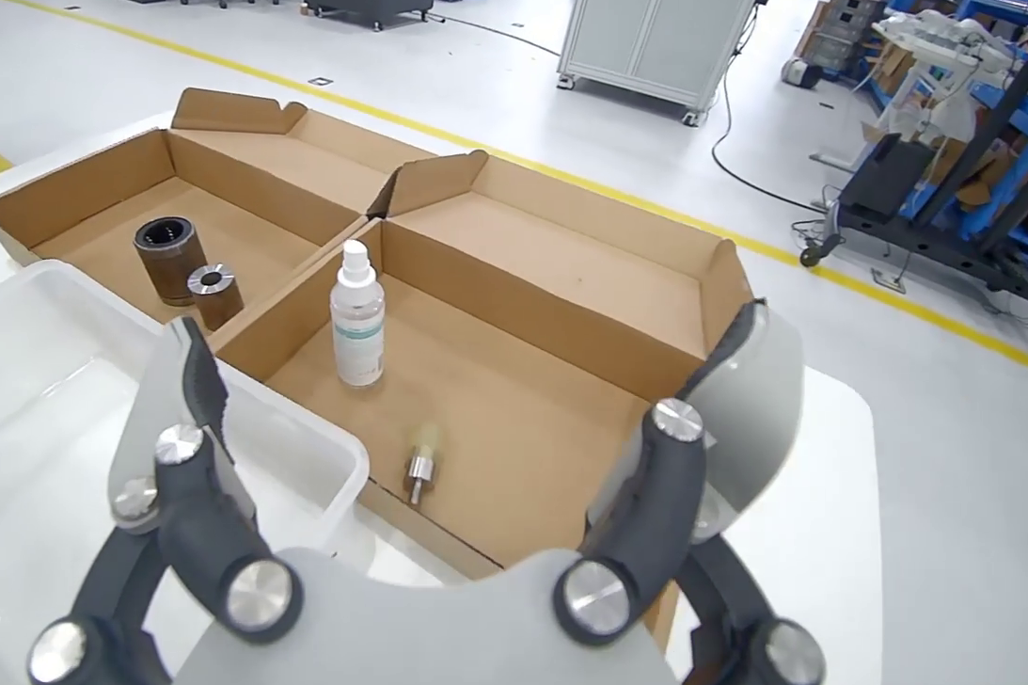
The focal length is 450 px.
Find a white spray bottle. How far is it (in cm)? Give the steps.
Pixel: (357, 327)
Edges: (330, 313), (384, 313)
Span in the image = 384 − 330 = 54 px
Physical span ≈ 3.8 cm
Distance = focal length × physical span / span in the image = 450 × 3.8 / 54 = 31.7 cm
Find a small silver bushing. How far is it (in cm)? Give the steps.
Pixel: (216, 292)
Edges: (196, 304), (237, 284)
Span in the image = √((237 − 196)² + (304 − 284)²) = 46 px
Physical span ≈ 3.7 cm
Distance = focal length × physical span / span in the image = 450 × 3.7 / 46 = 36.2 cm
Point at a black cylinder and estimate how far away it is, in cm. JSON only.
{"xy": [165, 260], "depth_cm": 39.1}
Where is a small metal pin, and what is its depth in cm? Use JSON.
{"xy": [419, 464], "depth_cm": 32.1}
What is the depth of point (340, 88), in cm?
244.4
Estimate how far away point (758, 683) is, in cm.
6.0
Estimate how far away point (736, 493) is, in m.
0.084
